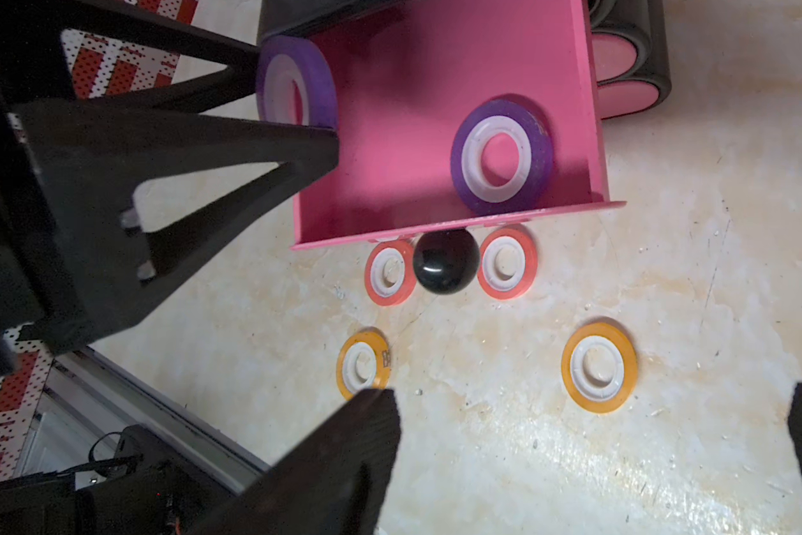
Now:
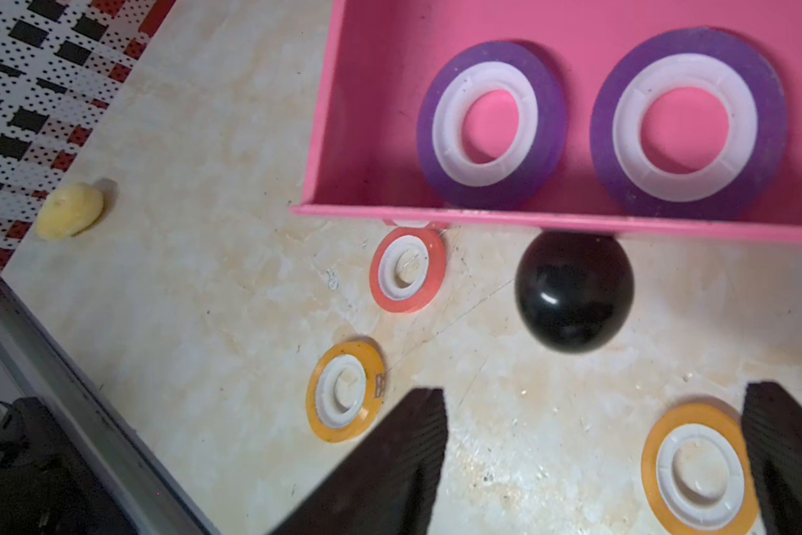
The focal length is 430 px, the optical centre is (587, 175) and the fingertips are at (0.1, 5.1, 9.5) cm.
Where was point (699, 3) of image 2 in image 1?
[498, 82]
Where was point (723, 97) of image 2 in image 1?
[515, 138]
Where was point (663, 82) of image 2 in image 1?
[486, 133]
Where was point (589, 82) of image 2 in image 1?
[451, 141]
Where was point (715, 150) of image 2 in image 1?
[515, 168]
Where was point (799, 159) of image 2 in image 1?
[560, 165]
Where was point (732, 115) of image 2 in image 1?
[520, 147]
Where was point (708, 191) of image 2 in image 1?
[512, 193]
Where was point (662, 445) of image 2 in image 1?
[573, 354]
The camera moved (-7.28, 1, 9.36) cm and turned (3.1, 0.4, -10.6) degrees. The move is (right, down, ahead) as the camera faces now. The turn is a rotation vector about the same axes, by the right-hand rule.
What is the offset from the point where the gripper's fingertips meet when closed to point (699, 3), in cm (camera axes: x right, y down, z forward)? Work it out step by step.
Match in image 1: (498, 82)
Lens distortion: small
Without the rotation = (498, 82) rotated by (-3.1, -0.4, 10.6) degrees = (512, 91)
Parallax in x = 512 − 699 = -187 px
Pixels from centre = 512 − 587 = -75 px
Depth = (focal length × move right − pixels from centre × move ahead) / parallax = (430 × (-7.28) − (-75) × 9.36) / (-187) = (-3130.4 − (-702)) / (-187) = -2428.4 / (-187) = 13.0 cm
Right of the camera ≈ 3.4 cm
Down from the camera ≈ -4.8 cm
From the fingertips = (right, down, depth) − fingertips = (3.4, -4.8, 13.0) − (0.1, 5.1, 9.5) = (3.3, -9.9, 3.5) cm
Is that point where the fingertips would close? no
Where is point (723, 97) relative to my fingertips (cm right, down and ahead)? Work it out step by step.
Match in image 1: (515, 138)
Lens distortion: small
Without the rotation = (515, 138) rotated by (-3.1, -0.4, 10.6) degrees = (518, 148)
Parallax in x = 518 − 723 = -205 px
Pixels from centre = 518 − 587 = -69 px
Depth = (focal length × move right − pixels from centre × move ahead) / parallax = (430 × (-7.28) − (-69) × 9.36) / (-205) = (-3130.4 − (-645.84)) / (-205) = -2484.56 / (-205) = 12.1 cm
Right of the camera ≈ 3.8 cm
Down from the camera ≈ -2.0 cm
From the fingertips = (right, down, depth) − fingertips = (3.8, -2.0, 12.1) − (0.1, 5.1, 9.5) = (3.7, -7.1, 2.6) cm
Is that point where the fingertips would close? no
